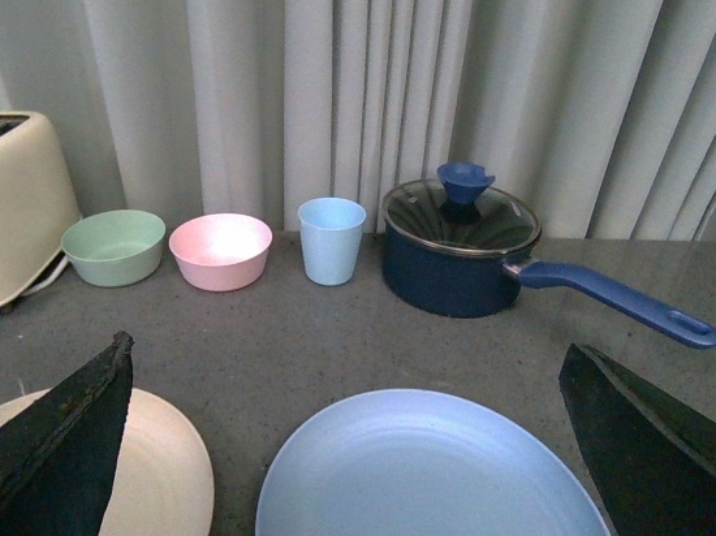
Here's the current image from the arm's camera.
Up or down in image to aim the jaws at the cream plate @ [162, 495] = Down
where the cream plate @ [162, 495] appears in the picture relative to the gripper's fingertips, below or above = Below
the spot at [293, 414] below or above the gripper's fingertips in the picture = Below
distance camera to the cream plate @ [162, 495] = 35.4 cm
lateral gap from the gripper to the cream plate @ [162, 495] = Left: 10.3 cm
